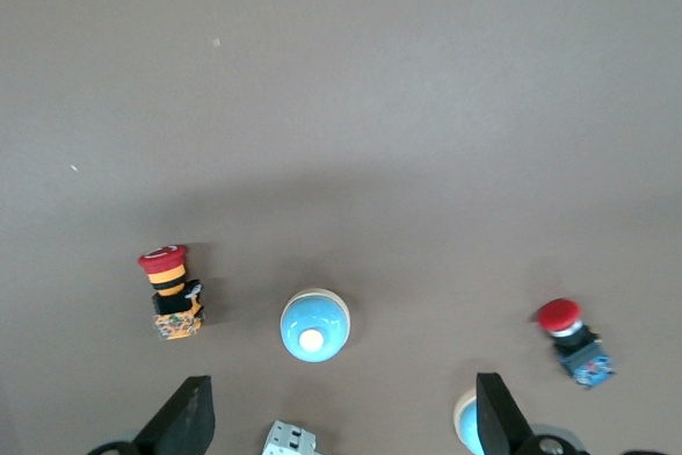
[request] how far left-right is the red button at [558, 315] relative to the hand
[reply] Right: 0.180 m
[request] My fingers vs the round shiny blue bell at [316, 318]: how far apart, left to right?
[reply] Left: 0.037 m
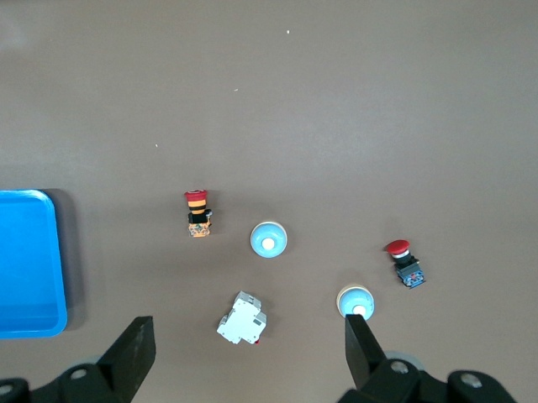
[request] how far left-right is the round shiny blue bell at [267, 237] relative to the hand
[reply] Right: 0.009 m
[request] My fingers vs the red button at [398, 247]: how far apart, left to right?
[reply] Right: 0.231 m
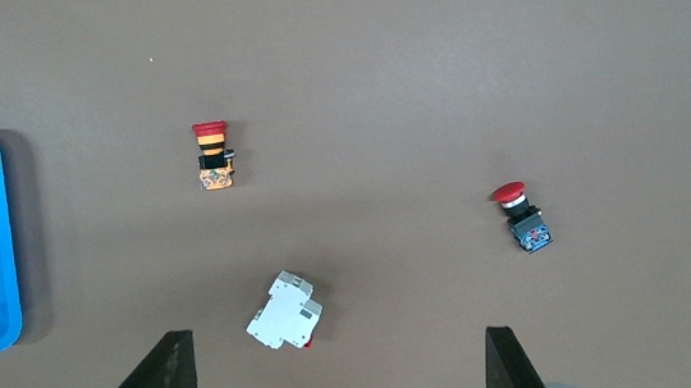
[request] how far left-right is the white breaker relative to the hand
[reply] Left: 0.082 m
